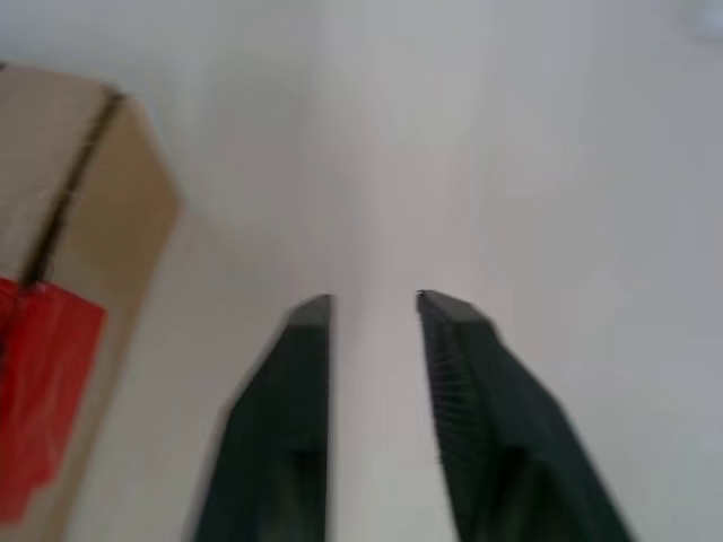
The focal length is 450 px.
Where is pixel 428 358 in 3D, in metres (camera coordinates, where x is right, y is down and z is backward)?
(0.014, 0.017, -0.086)

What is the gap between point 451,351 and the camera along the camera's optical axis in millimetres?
73

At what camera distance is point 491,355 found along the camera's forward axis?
0.070 m

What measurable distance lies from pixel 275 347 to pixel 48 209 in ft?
0.236

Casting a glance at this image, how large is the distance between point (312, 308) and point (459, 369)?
0.032 m

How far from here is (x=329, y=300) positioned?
3.89 inches

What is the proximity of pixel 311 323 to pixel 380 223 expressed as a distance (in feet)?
0.326

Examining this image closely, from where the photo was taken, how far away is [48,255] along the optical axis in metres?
0.103

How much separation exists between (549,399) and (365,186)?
0.424ft

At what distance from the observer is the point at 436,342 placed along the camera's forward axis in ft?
0.264

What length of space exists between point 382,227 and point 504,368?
110mm

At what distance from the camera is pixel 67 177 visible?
10.7 cm

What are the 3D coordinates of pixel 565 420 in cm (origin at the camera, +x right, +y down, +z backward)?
(3.0, 2.1, -6.3)

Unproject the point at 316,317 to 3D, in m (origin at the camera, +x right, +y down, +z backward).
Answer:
(-0.007, 0.009, -0.083)

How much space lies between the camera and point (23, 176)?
4.16 inches

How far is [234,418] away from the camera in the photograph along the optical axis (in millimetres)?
63

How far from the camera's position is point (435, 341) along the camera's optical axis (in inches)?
3.20
